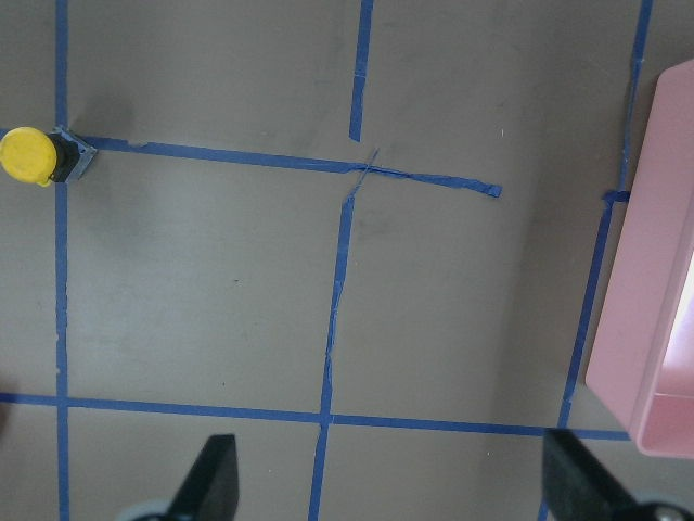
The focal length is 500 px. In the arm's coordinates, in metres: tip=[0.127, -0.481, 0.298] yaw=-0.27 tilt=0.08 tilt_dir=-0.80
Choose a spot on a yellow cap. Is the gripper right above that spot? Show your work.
Yellow cap: at (27, 151)
Going straight down, the gripper lands at: (342, 279)
Offset right in the picture ≈ -0.220 m
Offset up in the picture ≈ 0.112 m
Picture right, in the arm's axes = (cos(yaw), sin(yaw)) = (cos(-0.27), sin(-0.27)) = (0.964, -0.267)
Picture up, in the arm's axes = (-sin(yaw), cos(yaw)) = (0.267, 0.964)
Move = offset right * picture right + offset up * picture up = -0.220 * (0.964, -0.267) + 0.112 * (0.267, 0.964) = (-0.182, 0.167) m
Target = tip + move = (0.127, -0.481) + (-0.182, 0.167) = (-0.055, -0.314) m
Length of the move = sqrt((-0.182)^2 + 0.167^2) = 0.247 m
Lined up (within 0.02 m)? 0.247 >= 0.02, so no
